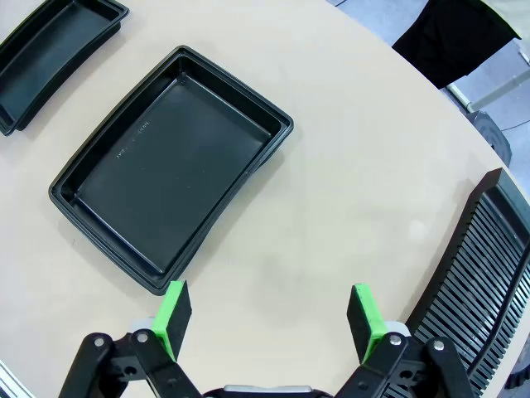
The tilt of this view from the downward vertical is 13°.
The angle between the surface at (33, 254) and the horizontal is 0°.
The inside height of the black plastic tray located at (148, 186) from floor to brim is 1.2 inches.
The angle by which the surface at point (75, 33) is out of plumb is 90°.
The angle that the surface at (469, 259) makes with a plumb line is 89°.
